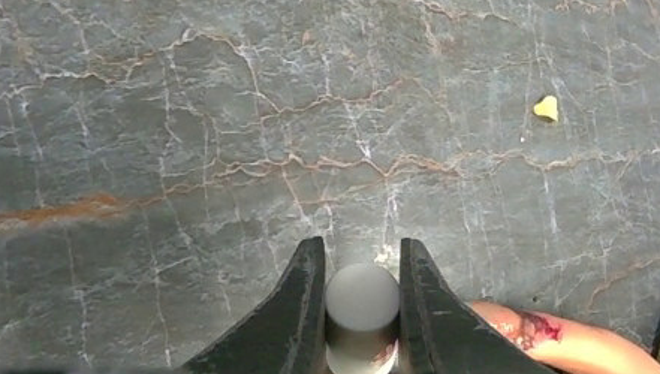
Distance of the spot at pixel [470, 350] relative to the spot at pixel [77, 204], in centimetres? approx 11.0 centimetres
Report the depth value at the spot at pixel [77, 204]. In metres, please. Looks like 0.159 metres.
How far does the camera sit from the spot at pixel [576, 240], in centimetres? Around 25.1 centimetres.
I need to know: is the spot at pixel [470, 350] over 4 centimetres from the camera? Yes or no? yes
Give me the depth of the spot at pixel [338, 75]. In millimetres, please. The camera is 198 millimetres from the spot at pixel [338, 75].
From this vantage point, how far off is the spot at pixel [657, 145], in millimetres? Estimated at 283 millimetres.
